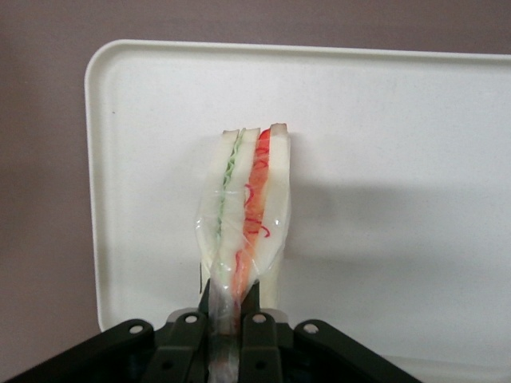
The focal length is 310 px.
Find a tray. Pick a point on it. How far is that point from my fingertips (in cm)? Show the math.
Where the fingertips would meet: at (234, 294), depth ~ 16.3 cm
Tray: at (398, 254), depth ~ 25.3 cm
Ahead = object depth - fingertip depth = 25.3 - 16.3 = 9.0 cm
Right of the fingertips ~ 12.7 cm
Down from the fingertips ~ -0.4 cm
Total distance = sqrt(ahead**2 + right**2 + down**2) = sqrt(9.0**2 + 12.7**2 + (-0.4)**2) = 15.6 cm
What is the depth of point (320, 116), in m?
0.236
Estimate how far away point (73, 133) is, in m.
0.256
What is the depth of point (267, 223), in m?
0.162
